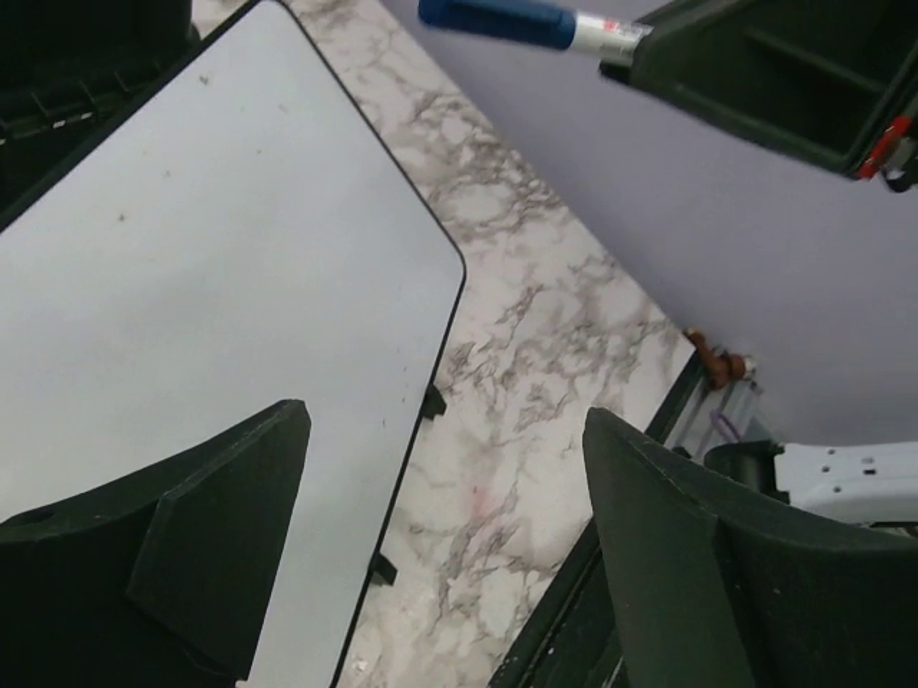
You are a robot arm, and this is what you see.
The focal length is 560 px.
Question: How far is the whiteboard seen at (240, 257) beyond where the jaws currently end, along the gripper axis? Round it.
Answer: 19 cm in the pointing direction.

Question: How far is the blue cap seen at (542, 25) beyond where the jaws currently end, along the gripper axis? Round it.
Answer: 8 cm in the pointing direction.

